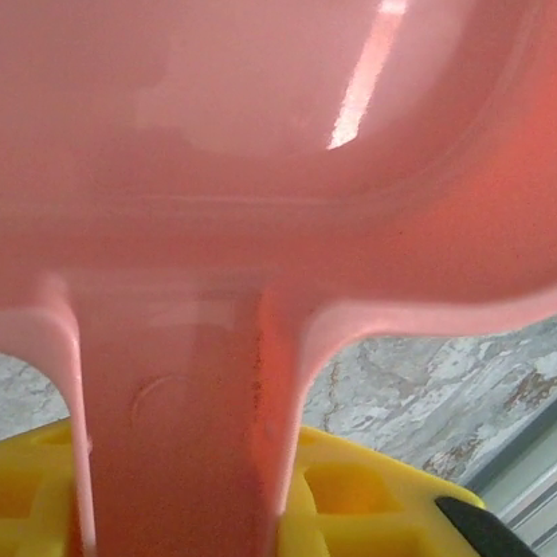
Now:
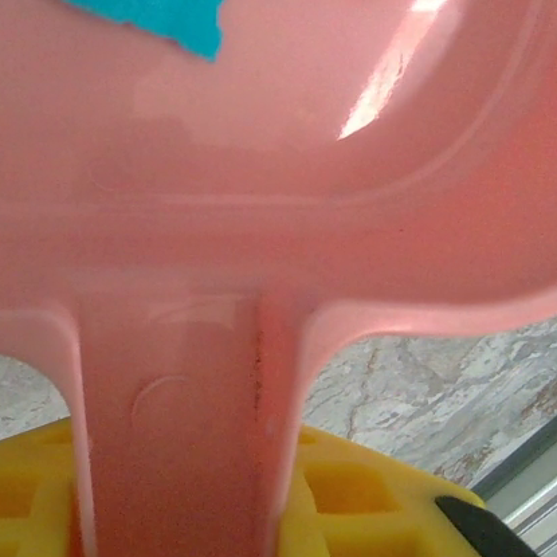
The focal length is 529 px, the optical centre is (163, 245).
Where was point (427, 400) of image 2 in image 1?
[400, 402]
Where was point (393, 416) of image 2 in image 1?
[368, 419]
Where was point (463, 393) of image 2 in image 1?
[437, 393]
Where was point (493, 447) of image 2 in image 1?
[481, 438]
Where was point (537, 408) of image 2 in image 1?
[520, 400]
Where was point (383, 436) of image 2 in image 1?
[362, 438]
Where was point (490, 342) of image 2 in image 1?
[455, 346]
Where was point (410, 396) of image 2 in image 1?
[381, 400]
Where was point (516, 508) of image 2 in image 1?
[521, 491]
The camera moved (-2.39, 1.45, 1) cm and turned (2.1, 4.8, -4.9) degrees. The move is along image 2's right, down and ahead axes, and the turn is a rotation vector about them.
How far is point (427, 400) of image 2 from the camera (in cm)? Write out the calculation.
Match in image 1: (400, 402)
Lens distortion: small
Corrected for the turn = (400, 402) rotated by (-2.1, -4.8, 4.9) degrees = (337, 435)
Shift in x = 337 - 427 = -90 px
Pixels from centre = 337 - 163 = 174 px
Depth = (focal length × move right - pixels from centre × move ahead) / shift = (529 × (-2.39) - 174 × 1) / (-90) = (-1264.31 - 174) / (-90) = -1438.31 / (-90) = 16.0 cm
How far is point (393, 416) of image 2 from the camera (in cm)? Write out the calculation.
Match in image 1: (368, 419)
Lens distortion: small
Corrected for the turn = (368, 419) rotated by (-2.1, -4.8, 4.9) degrees = (305, 451)
Shift in x = 305 - 393 = -88 px
Pixels from centre = 305 - 163 = 142 px
Depth = (focal length × move right - pixels from centre × move ahead) / shift = (529 × (-2.39) - 142 × 1) / (-88) = (-1264.31 - 142) / (-88) = -1406.31 / (-88) = 16.0 cm
